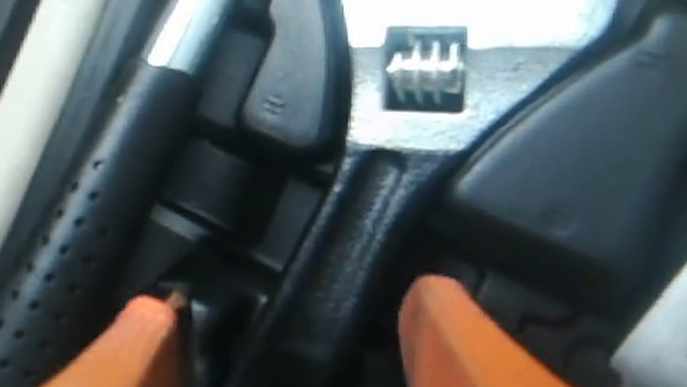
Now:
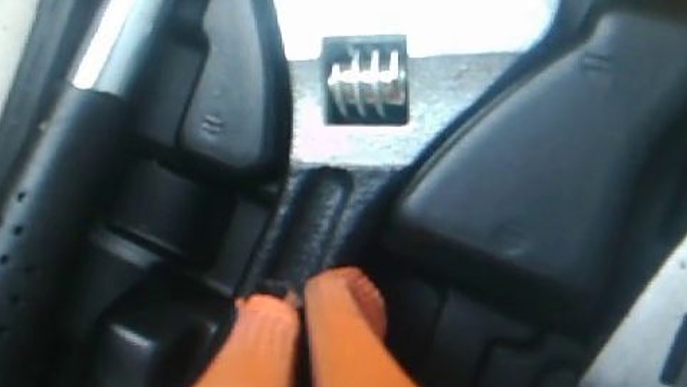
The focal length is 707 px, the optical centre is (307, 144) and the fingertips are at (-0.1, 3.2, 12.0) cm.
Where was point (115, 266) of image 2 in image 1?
[165, 238]
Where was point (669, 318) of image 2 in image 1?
out of view
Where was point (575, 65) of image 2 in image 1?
[630, 62]
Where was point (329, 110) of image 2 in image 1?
[388, 95]
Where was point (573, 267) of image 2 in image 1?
[617, 249]
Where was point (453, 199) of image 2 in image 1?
[505, 183]
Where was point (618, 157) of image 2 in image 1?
[664, 148]
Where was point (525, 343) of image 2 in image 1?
[559, 321]
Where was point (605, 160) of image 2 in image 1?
[652, 151]
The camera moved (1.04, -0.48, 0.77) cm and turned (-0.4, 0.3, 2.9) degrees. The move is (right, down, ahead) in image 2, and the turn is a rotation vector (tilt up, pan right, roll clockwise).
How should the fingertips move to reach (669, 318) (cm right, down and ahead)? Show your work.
Same point in image 1: out of view, so can't triangulate
Depth ≈ 11.4 cm
Right of the camera = (x - centre x) * depth / focal length = (669 - 307) * 11.4 / 707 = 5.8 cm
Down from the camera = (y - centre y) * depth / focal length = (318 - 144) * 11.4 / 707 = 2.8 cm
Offset = (right, down, depth) - fingertips = (5.8, 2.8, 11.4) - (-0.1, 3.2, 12.0) = (5.9, -0.4, -0.6) cm
Is that point where the fingertips would close? no
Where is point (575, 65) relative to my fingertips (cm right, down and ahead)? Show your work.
Same point in image 1: (630, 62)
Lens distortion: small
With the camera's turn undone = (630, 62) rotated by (0.4, -0.3, -2.9) degrees = (621, 41)
Parallax in x = 621 - 575 = 46 px
Pixels from centre = 621 - 307 = 314 px
Depth = (focal length * move right - pixels from centre * move ahead) / parallax = (707 * 1.04 - 314 * 0.77) / 46 = (735.28 - 241.78) / 46 = 493.5 / 46 = 10.7 cm
Right of the camera = (x - centre x) * depth / focal length = (575 - 307) * 10.7 / 707 = 4.1 cm
Down from the camera = (y - centre y) * depth / focal length = (65 - 144) * 10.7 / 707 = -1.2 cm
Offset = (right, down, depth) - fingertips = (4.1, -1.2, 10.7) - (-0.1, 3.2, 12.0) = (4.2, -4.4, -1.3) cm
Is that point where the fingertips would close? no
